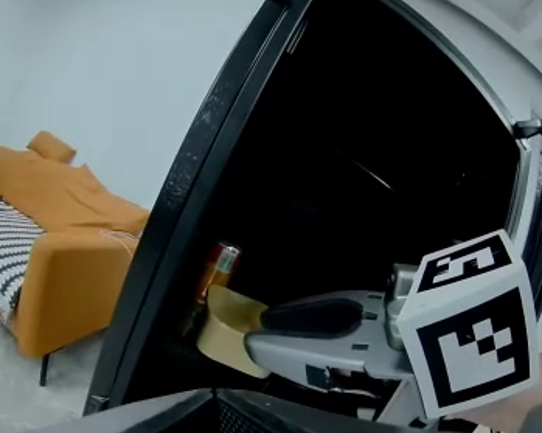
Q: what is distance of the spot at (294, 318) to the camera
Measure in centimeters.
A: About 20.1 cm from the camera.
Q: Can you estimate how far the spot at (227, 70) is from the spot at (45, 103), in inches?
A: Straight line: 74.8 in.
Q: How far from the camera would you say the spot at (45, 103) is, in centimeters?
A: Close to 114.2 cm.
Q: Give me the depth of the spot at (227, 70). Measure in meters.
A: 0.165 m.
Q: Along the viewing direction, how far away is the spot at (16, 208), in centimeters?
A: It's 81.5 cm away.
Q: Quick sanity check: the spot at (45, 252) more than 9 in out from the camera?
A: Yes
